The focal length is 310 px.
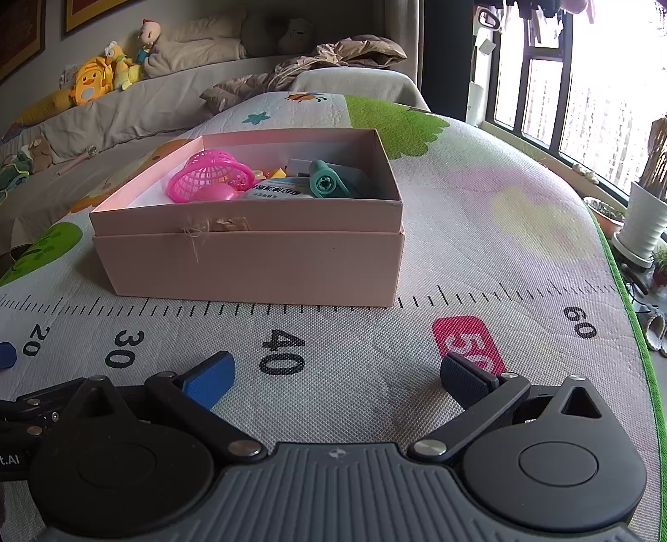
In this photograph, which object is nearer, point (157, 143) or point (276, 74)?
point (276, 74)

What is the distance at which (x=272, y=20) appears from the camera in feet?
3.35

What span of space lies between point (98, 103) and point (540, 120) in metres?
3.47

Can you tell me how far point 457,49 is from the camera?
2.960 feet

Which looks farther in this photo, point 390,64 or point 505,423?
point 390,64

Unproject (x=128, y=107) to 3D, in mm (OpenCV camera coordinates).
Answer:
(-937, -756, 1067)

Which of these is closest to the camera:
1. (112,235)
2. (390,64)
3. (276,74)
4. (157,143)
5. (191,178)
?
(112,235)

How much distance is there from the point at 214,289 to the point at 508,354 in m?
0.16

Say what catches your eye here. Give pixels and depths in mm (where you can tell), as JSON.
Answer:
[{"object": "pink cardboard box", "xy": [249, 266], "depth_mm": 152}, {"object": "ruler scale", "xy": [375, 342], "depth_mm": 150}, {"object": "white labelled packet", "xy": [276, 192]}, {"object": "pink plastic basket", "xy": [209, 175], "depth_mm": 225}]

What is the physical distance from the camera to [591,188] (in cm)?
167.9

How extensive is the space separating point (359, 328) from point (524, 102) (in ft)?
11.62

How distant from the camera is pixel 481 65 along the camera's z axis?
2.96 m

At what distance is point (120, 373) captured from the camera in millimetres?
128

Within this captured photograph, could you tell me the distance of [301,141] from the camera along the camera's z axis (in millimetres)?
267

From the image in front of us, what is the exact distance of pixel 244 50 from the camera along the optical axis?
1039 mm

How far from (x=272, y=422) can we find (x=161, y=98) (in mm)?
1443

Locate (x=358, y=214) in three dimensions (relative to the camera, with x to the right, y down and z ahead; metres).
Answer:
(0.011, -0.025, 0.137)

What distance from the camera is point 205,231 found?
0.465 feet
